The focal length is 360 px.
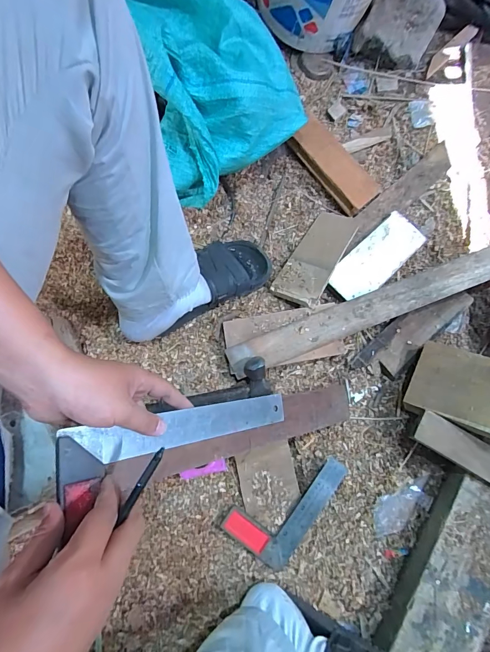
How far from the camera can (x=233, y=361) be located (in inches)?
25.57

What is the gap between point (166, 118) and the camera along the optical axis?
2.020 ft

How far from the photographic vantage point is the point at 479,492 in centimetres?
57.0

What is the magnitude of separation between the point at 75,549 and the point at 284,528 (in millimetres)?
419

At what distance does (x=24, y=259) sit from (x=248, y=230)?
18.11 inches

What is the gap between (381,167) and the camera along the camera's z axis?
78.1 centimetres

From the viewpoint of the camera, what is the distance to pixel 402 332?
678 millimetres

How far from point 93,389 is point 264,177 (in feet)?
1.985

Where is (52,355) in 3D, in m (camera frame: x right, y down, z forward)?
(-0.160, 0.025, 0.299)

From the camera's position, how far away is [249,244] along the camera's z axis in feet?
2.332

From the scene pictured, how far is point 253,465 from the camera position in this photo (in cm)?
61.4

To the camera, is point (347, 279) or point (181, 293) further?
point (347, 279)

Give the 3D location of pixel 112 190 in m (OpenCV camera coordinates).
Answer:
(-0.150, -0.154, 0.406)

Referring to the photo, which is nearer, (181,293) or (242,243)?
(181,293)

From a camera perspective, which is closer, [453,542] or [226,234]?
[453,542]

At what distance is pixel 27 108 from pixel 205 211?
463 millimetres

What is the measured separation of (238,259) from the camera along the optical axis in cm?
69.1

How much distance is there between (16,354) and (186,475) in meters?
0.383

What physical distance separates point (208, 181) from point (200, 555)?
643 mm

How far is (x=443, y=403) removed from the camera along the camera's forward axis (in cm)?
58.2

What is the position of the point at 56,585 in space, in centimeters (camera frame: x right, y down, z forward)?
(-12.7, 17.5, 24.1)
